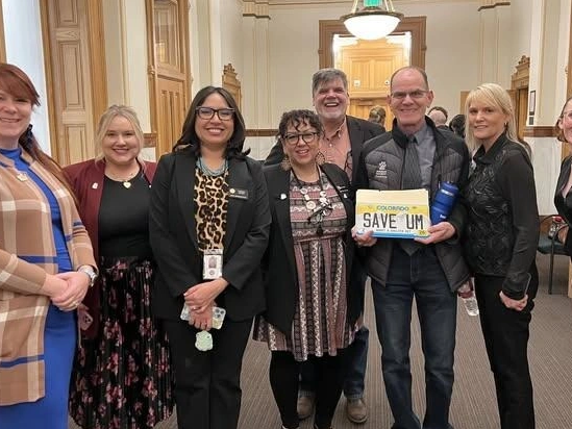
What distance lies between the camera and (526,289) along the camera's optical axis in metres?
2.04

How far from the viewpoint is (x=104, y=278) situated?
2135 millimetres

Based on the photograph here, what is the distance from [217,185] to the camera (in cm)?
205

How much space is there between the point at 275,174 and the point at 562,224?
4.47ft

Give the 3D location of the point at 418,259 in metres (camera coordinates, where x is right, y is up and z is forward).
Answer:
(0.53, -0.18, 2.20)

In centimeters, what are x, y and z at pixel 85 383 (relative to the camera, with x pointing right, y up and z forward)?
(-79, -67, 222)

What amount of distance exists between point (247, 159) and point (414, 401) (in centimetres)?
172

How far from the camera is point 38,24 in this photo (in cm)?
423

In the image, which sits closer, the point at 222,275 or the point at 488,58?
the point at 222,275

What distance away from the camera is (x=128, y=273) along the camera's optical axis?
2147mm

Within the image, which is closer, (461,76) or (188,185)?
(188,185)

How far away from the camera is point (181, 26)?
20.7 ft

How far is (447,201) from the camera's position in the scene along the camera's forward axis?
2124mm

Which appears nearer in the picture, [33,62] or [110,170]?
[110,170]

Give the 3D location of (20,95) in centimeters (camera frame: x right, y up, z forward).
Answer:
(-78, 35, 162)

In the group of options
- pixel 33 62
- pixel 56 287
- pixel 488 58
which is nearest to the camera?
pixel 56 287

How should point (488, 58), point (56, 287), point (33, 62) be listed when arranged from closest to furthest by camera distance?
1. point (56, 287)
2. point (33, 62)
3. point (488, 58)

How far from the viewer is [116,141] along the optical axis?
2.17 metres

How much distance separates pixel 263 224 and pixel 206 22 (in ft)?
18.5

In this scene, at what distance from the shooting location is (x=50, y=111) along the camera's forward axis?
173 inches

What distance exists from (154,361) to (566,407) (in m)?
2.14

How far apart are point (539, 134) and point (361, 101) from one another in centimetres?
399

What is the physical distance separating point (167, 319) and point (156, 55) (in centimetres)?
405
